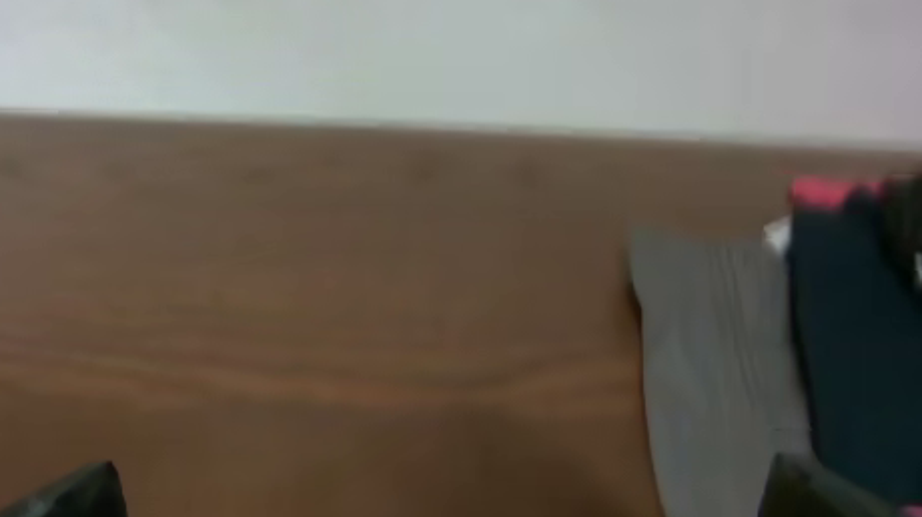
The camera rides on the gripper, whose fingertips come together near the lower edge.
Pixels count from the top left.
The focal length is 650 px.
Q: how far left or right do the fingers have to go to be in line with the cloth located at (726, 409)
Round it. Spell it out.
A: right fourteen centimetres
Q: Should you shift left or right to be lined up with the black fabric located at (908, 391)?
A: right
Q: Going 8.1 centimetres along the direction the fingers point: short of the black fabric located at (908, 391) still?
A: yes
